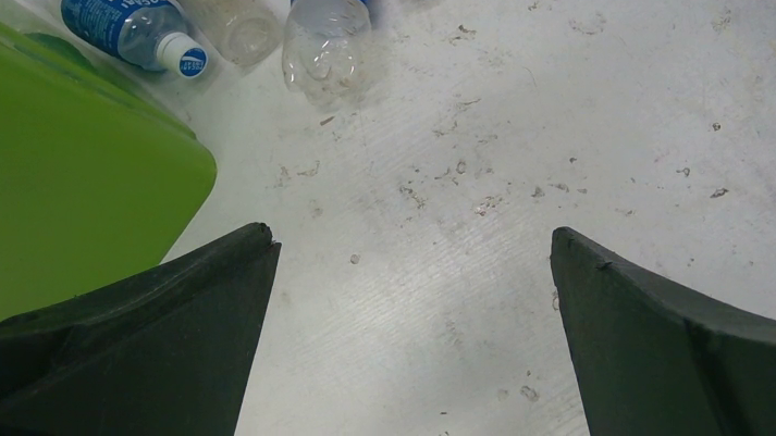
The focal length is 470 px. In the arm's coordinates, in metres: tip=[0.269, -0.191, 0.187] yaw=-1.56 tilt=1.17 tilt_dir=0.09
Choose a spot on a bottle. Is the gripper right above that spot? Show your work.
Bottle: pixel (122, 17)
Going straight down, the gripper lands at: (467, 276)
Offset right in the image: about -0.252 m
Offset up in the image: about 0.187 m
Image right, in the arm's axes = (cos(yaw), sin(yaw)) = (cos(-1.56), sin(-1.56)) = (0.011, -1.000)
Image up, in the arm's axes = (-sin(yaw), cos(yaw)) = (1.000, 0.011)
Move = offset right * image right + offset up * image up = -0.252 * (0.011, -1.000) + 0.187 * (1.000, 0.011) = (0.184, 0.254) m
Goal = tip + move = (0.269, -0.191) + (0.184, 0.254) = (0.453, 0.063) m
Distance to move = sqrt(0.184^2 + 0.254^2) = 0.314 m
Lined up (within 0.02 m)? 0.314 >= 0.02, so no
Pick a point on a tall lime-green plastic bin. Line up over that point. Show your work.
Tall lime-green plastic bin: pixel (90, 172)
Going straight down, the gripper lands at: (467, 276)
Offset right in the image: about -0.207 m
Offset up in the image: about 0.051 m
Image right, in the arm's axes = (cos(yaw), sin(yaw)) = (cos(-1.56), sin(-1.56)) = (0.011, -1.000)
Image up, in the arm's axes = (-sin(yaw), cos(yaw)) = (1.000, 0.011)
Move = offset right * image right + offset up * image up = -0.207 * (0.011, -1.000) + 0.051 * (1.000, 0.011) = (0.049, 0.208) m
Goal = tip + move = (0.269, -0.191) + (0.049, 0.208) = (0.318, 0.017) m
Distance to move = sqrt(0.049^2 + 0.208^2) = 0.214 m
Lined up to begin with (within 0.02 m)? 0.214 >= 0.02, so no
